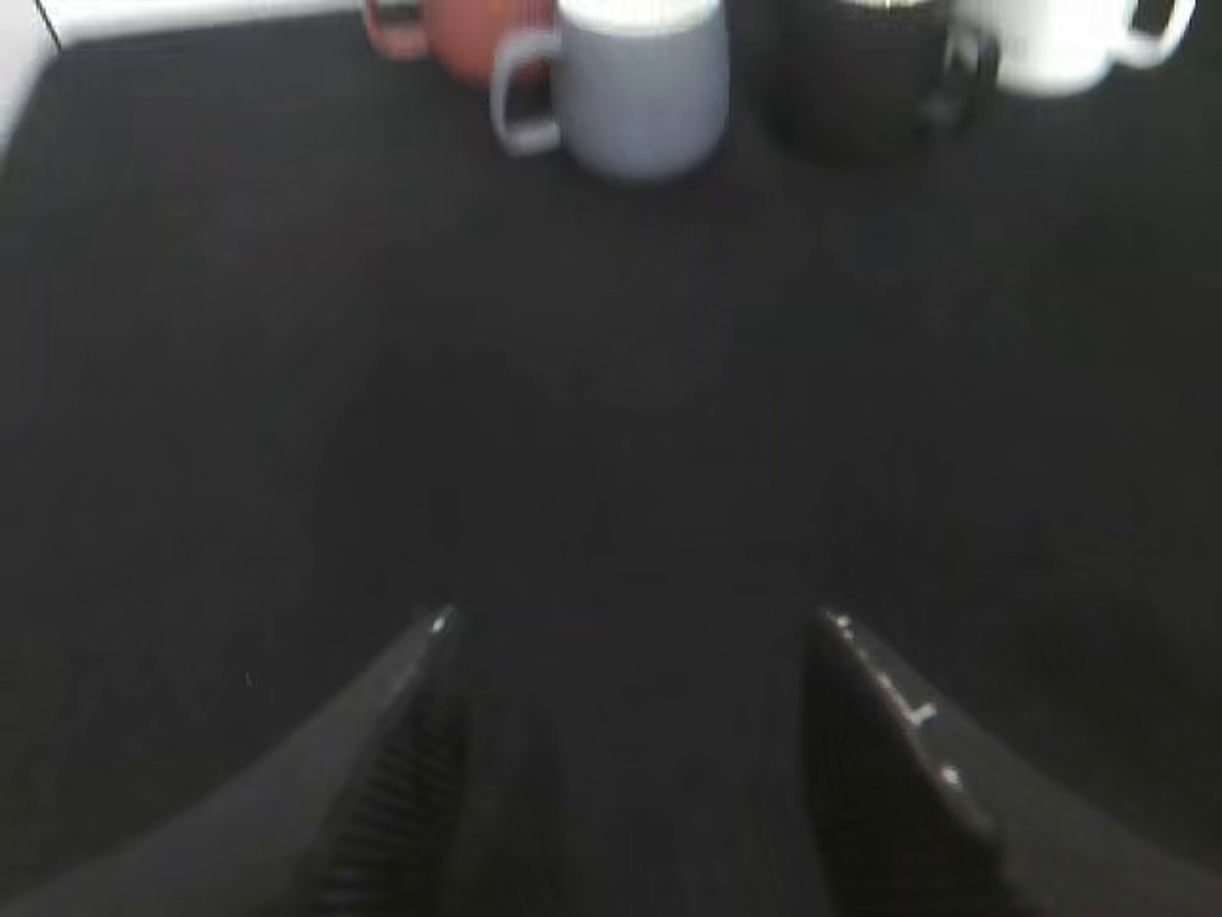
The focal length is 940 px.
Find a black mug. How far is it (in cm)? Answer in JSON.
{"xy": [871, 85], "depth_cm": 45.3}
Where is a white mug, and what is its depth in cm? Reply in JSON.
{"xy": [1062, 46], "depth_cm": 50.0}
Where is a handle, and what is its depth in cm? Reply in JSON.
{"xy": [527, 46], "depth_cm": 43.7}
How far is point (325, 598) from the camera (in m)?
0.323
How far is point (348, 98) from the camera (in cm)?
52.8
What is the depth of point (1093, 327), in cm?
39.6
